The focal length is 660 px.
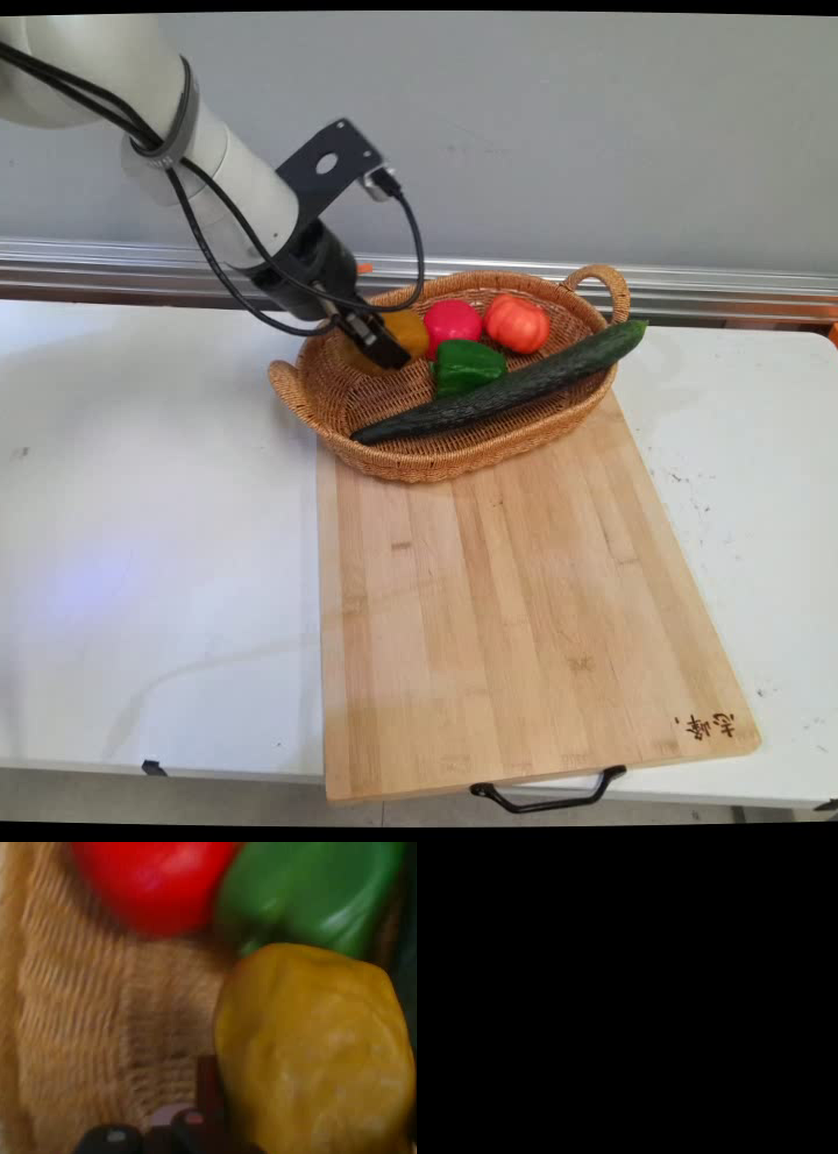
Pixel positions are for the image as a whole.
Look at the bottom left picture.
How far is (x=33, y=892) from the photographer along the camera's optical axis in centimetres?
30.6

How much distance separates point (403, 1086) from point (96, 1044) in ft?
0.590

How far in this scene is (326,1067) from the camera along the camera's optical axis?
0.508ft

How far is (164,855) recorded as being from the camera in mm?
282

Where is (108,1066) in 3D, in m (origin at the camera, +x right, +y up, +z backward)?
(-0.046, -0.032, -0.307)

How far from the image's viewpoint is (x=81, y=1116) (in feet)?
0.973

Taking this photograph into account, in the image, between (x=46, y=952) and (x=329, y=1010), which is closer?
(x=329, y=1010)

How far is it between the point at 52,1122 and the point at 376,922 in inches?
6.41

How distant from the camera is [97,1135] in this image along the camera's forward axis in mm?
134

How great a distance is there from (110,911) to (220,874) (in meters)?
0.055

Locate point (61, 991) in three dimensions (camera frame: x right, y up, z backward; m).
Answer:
(-0.069, 0.003, -0.310)

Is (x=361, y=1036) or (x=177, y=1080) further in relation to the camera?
(x=177, y=1080)

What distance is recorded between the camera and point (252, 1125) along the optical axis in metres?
0.153

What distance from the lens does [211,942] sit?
1.067 ft

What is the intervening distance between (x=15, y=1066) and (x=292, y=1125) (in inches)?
6.87

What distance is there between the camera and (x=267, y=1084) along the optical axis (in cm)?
15.4
